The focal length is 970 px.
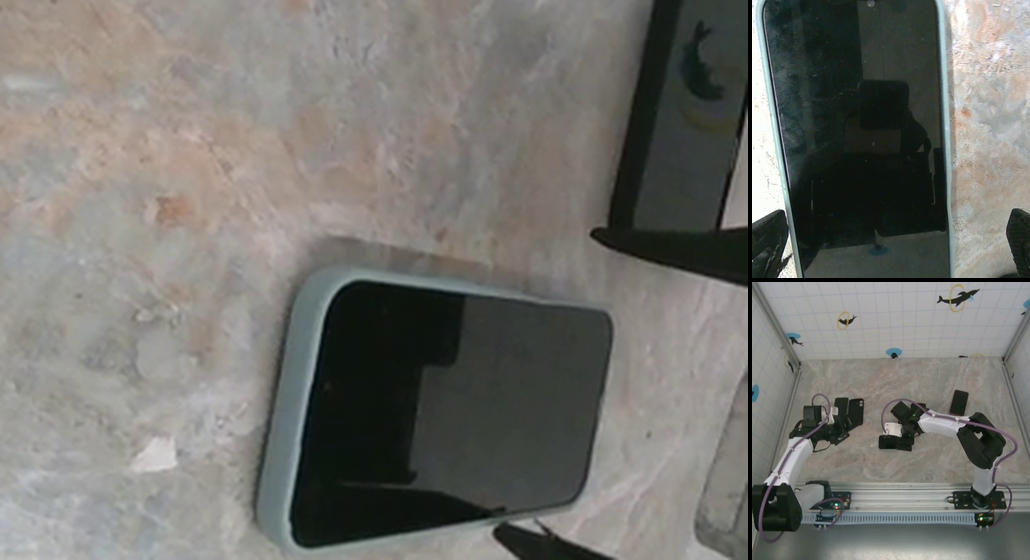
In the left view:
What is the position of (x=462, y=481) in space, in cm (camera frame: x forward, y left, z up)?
(29.1, -2.7, -6.1)

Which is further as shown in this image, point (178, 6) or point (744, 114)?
point (744, 114)

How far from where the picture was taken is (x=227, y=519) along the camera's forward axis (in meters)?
0.240

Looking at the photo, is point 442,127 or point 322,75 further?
point 442,127

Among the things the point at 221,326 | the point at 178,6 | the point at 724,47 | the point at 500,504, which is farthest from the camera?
the point at 724,47

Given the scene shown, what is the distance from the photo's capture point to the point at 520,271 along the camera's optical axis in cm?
31.3

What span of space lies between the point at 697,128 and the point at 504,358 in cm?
13.6

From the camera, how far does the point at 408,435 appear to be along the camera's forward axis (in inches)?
10.58

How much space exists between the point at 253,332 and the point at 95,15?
3.22 inches

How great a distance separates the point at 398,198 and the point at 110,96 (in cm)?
9.1

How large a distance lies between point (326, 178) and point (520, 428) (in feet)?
0.371

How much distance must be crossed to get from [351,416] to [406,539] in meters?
0.049

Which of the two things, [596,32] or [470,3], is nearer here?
[470,3]

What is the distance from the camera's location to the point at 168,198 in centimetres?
21.3

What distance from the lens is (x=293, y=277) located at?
0.243 metres

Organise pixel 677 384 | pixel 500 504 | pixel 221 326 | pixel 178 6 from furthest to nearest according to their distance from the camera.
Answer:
pixel 677 384 > pixel 500 504 > pixel 221 326 > pixel 178 6

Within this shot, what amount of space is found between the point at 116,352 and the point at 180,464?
34mm

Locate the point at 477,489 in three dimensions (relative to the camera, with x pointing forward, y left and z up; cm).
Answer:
(29.8, -3.2, -6.4)

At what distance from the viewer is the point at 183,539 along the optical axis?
0.756ft

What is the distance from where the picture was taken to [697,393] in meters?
0.425

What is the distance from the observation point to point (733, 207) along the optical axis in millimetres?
424

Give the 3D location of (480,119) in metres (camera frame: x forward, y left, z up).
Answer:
(0.286, -0.032, 0.048)

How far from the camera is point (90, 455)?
0.209m
